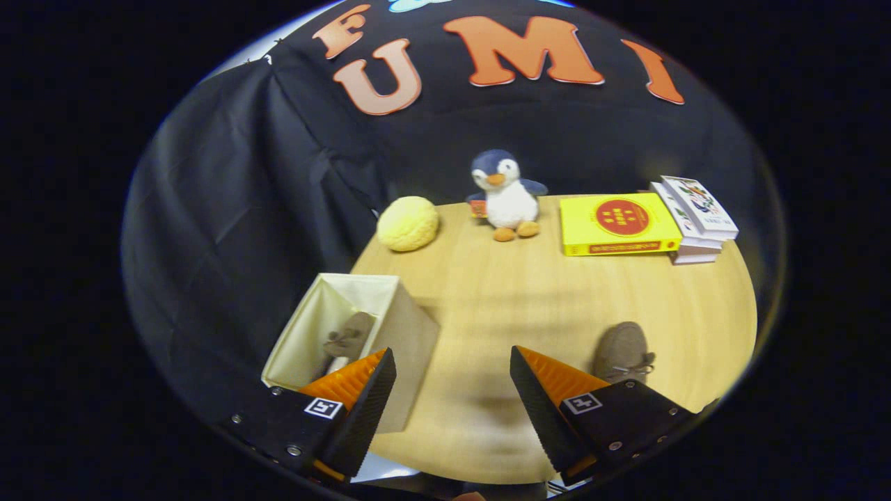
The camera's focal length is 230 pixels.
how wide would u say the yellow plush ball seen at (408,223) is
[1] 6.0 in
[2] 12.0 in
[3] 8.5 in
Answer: 1
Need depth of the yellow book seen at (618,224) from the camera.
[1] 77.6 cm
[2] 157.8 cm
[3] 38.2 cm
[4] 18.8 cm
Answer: 3
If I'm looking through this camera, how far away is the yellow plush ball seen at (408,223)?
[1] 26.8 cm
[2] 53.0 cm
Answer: 2
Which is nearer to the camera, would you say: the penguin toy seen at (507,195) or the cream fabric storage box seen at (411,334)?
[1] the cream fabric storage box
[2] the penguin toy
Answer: 1
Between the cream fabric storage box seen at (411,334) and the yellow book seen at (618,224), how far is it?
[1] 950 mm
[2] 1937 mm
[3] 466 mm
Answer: 3
